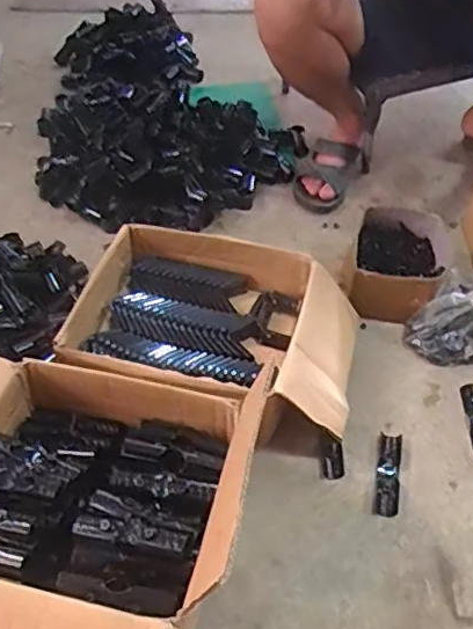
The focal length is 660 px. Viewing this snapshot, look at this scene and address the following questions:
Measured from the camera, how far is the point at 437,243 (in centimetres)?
121.5

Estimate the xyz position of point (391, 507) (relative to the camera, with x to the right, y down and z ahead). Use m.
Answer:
(0.211, 0.265, 0.894)

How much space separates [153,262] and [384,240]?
1.381 ft

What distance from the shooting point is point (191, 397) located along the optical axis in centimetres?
87.2

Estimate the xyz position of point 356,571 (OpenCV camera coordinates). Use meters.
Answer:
(0.153, 0.329, 0.832)

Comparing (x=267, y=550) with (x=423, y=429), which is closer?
(x=267, y=550)

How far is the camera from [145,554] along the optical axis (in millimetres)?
701

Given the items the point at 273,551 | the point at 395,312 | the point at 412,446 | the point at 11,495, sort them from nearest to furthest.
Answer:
1. the point at 11,495
2. the point at 273,551
3. the point at 412,446
4. the point at 395,312

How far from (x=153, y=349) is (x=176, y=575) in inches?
15.43

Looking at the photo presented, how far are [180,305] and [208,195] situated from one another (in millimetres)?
338

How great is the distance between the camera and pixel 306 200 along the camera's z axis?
1.362 m

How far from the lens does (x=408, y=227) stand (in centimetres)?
121.7

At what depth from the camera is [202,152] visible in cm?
134.0

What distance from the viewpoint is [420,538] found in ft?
2.843

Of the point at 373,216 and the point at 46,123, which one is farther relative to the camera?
the point at 46,123

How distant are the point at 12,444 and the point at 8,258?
0.412 meters

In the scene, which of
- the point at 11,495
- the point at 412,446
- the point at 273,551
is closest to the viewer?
the point at 11,495

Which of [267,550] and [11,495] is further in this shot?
[267,550]

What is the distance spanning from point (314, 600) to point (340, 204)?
2.610 ft

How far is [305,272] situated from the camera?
1039mm

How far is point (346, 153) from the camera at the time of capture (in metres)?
1.385

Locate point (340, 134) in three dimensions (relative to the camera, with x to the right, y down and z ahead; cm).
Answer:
(21.7, -37.5, 140.1)

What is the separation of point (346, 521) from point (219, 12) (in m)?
1.619
